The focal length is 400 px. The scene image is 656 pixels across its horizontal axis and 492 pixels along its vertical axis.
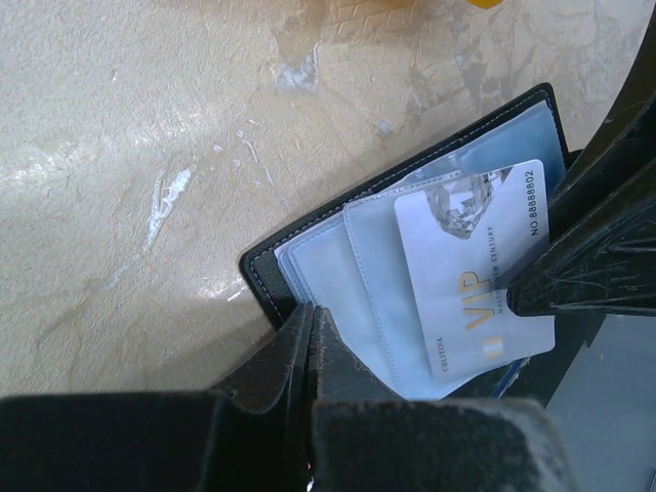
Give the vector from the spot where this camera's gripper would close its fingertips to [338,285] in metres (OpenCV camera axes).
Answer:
(0.010, -0.011, 0.005)

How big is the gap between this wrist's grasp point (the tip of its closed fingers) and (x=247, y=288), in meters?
0.026

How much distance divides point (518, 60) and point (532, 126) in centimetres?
11.8

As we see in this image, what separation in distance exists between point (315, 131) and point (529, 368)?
0.691 feet

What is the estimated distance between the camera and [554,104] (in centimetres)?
17.3

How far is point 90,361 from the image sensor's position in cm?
11.0

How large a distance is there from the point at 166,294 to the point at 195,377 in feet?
0.095

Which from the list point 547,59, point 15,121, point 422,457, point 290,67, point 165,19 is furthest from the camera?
point 547,59

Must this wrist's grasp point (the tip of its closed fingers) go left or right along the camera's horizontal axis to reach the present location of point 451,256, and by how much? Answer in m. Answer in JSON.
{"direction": "right", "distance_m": 0.051}

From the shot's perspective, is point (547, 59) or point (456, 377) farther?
point (547, 59)

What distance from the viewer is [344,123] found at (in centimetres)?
16.6

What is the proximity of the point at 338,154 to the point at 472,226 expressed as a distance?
6.0 centimetres

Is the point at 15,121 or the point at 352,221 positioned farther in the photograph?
the point at 352,221

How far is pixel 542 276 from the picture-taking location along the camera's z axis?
13.2 cm

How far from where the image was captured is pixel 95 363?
0.364ft

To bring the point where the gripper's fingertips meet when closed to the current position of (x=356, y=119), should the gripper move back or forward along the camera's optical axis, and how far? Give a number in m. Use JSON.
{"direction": "forward", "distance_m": 0.022}

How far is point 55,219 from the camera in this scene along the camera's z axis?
104mm

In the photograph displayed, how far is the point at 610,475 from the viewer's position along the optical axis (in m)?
0.359

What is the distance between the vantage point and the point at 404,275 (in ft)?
0.522

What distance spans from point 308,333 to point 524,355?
9.6 cm

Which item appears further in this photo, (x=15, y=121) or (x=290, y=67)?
(x=290, y=67)

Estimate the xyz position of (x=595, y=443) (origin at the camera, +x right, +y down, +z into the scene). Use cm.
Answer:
(22.2, 16.5, 33.6)

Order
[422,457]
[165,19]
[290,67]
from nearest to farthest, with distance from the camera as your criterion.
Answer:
[422,457], [165,19], [290,67]

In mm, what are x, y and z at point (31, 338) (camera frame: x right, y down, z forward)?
(-78, 23, 102)

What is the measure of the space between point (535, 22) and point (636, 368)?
352mm

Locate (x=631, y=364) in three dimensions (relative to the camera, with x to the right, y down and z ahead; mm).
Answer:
(299, 116, 397)

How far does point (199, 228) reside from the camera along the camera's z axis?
129mm
